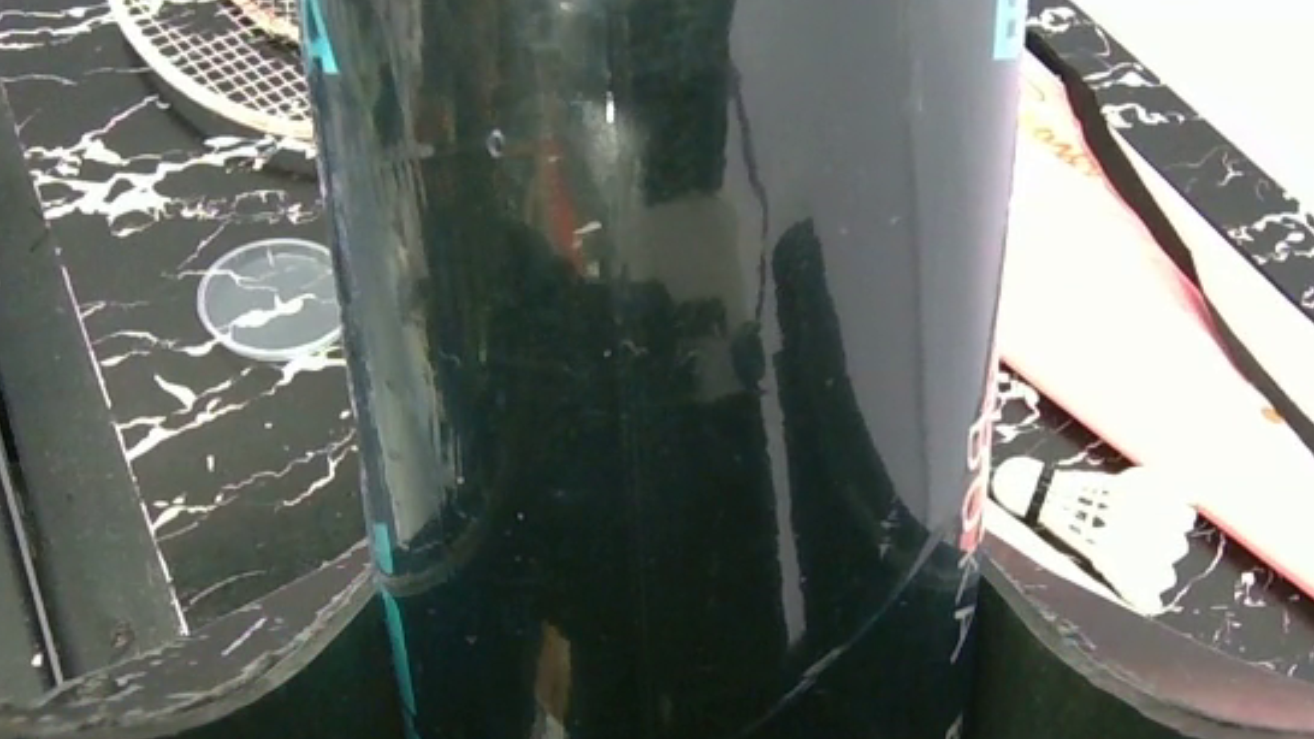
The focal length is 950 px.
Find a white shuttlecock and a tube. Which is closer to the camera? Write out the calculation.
White shuttlecock: pixel (1127, 521), depth: about 39.6 cm
Tube: pixel (663, 78), depth: about 6.5 cm
Depths: 6.5 < 39.6
Closer to the camera: tube
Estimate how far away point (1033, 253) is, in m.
0.528
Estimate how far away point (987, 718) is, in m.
0.107
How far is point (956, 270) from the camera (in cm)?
8.1
